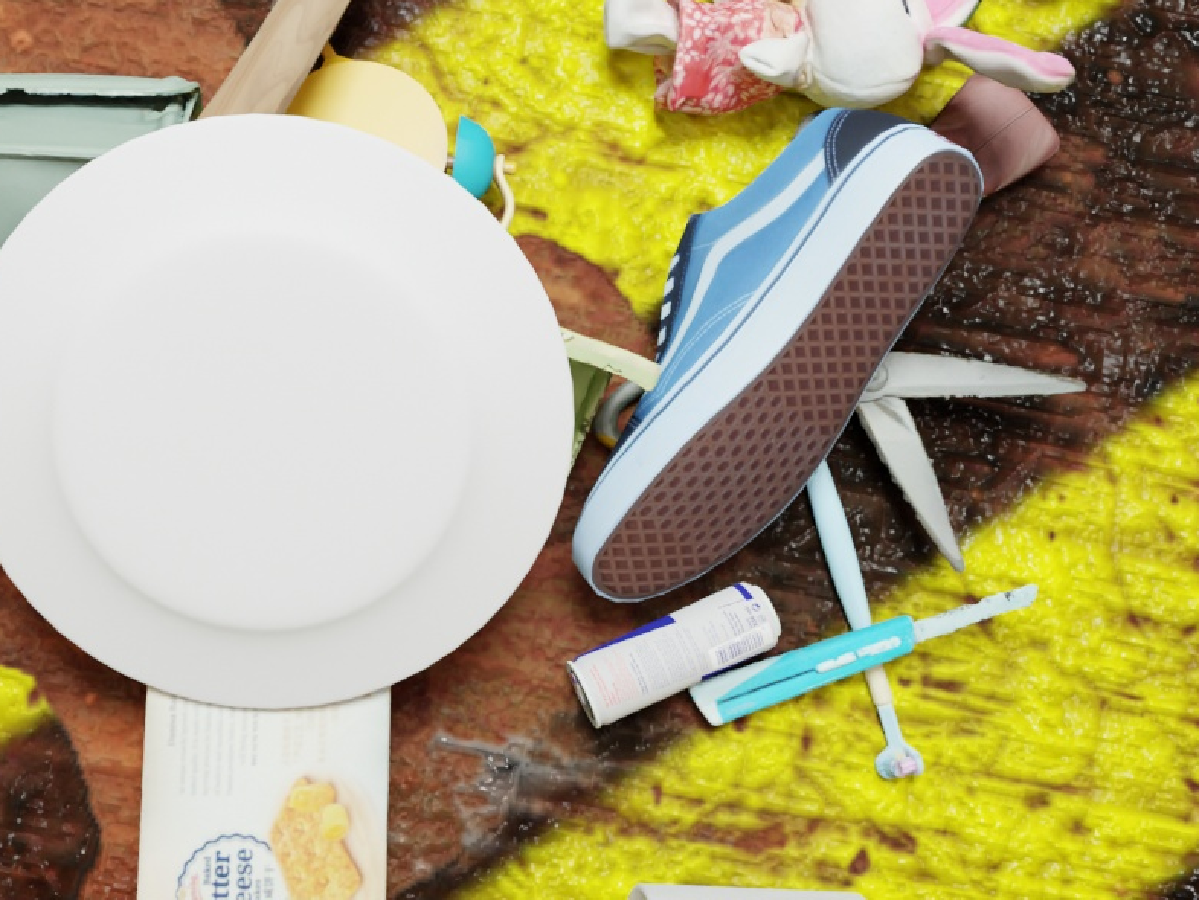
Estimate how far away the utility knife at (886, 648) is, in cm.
63.5
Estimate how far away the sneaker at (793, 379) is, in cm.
62.5
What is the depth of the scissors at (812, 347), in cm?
65.2
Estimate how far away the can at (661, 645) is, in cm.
63.5
